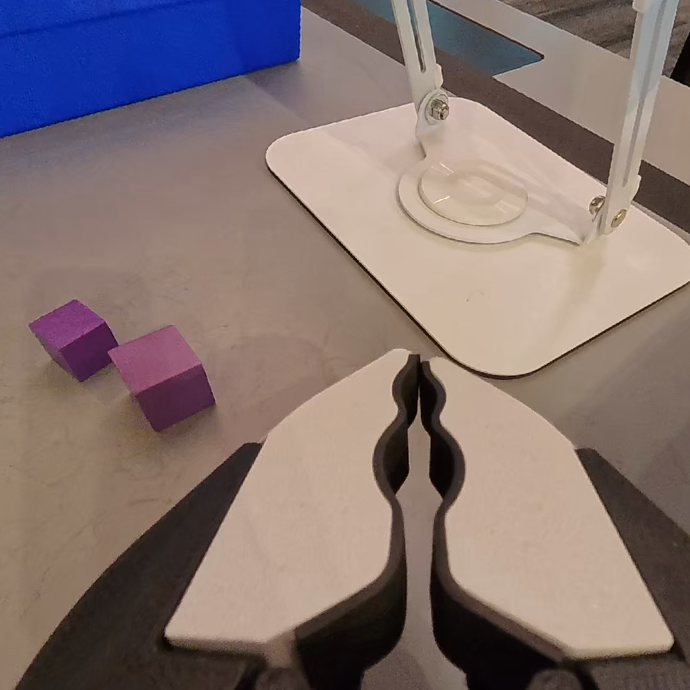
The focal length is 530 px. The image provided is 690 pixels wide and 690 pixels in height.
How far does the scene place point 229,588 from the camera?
0.07 meters

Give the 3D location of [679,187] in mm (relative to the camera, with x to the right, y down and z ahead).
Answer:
(218, -101, 330)

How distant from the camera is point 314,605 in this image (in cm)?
6.7

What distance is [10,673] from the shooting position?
0.16 m

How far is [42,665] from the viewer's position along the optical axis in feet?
0.21

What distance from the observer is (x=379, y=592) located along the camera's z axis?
68 millimetres

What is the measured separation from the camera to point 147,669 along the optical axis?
62 millimetres

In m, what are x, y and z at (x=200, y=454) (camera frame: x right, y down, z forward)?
(-0.052, 0.043, 0.207)

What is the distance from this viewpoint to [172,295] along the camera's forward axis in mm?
266

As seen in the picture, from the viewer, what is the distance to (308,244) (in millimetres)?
292

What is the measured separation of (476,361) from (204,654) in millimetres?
186

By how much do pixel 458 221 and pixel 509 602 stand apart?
24.9cm

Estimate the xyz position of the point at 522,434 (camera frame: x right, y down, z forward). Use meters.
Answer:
(0.033, 0.017, 0.094)

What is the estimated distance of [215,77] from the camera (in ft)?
1.35
